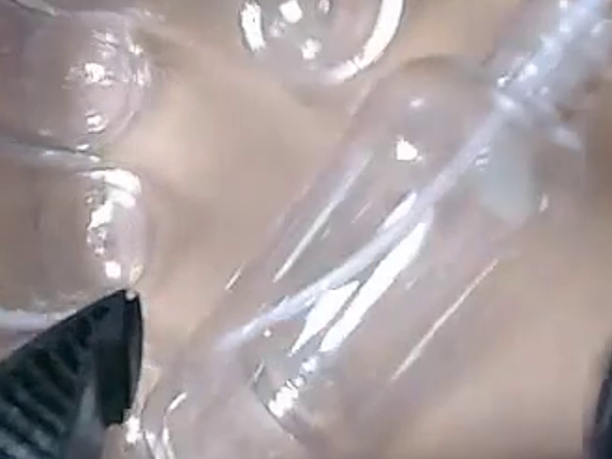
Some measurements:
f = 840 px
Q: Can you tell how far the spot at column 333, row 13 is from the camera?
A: 0.194m
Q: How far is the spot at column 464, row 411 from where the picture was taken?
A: 0.189m
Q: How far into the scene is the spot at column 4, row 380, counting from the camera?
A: 0.106m
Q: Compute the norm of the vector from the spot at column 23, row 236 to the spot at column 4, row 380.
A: 0.109m
